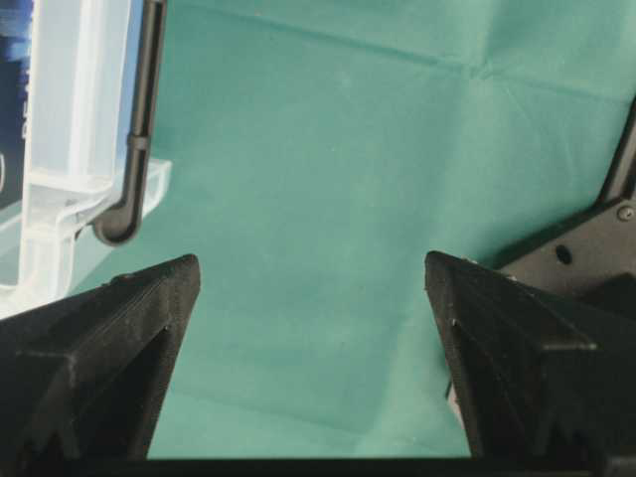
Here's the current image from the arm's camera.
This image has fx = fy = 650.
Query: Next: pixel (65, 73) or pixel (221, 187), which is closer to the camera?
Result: Pixel (65, 73).
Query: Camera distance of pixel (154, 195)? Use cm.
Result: Approximately 37.5 cm.
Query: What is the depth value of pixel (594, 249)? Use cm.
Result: Approximately 35.2 cm.
